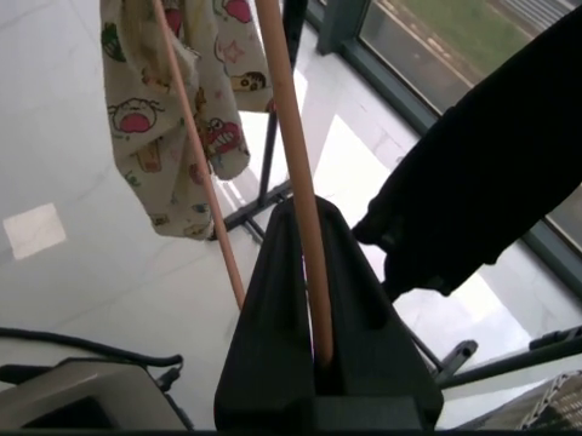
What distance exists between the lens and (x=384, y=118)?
1.58 meters

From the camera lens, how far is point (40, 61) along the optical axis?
1.41m

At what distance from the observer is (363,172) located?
1.42 m

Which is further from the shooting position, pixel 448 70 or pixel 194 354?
pixel 448 70

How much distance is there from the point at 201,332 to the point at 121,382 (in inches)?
12.67

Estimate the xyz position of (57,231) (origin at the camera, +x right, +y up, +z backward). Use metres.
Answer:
(-0.688, -0.041, -1.111)

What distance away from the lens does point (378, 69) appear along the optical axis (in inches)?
63.47

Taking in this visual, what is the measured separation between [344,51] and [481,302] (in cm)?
114.2

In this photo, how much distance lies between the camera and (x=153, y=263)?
44.27 inches

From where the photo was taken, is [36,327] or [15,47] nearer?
[36,327]

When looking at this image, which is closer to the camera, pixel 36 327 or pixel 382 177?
pixel 36 327

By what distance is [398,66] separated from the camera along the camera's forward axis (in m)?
1.56

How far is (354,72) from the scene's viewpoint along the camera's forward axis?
1.70m

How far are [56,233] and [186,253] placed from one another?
384mm

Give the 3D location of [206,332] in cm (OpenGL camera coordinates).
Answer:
(-23.0, -31.2, -105.6)

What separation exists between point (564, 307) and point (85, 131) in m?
1.68

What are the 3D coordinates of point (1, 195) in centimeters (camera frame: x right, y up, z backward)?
(-87.9, 6.8, -113.2)

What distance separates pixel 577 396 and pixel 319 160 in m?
0.96

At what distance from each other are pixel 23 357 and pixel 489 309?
130.7cm

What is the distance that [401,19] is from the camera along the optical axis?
1444 millimetres

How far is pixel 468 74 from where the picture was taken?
52.25 inches
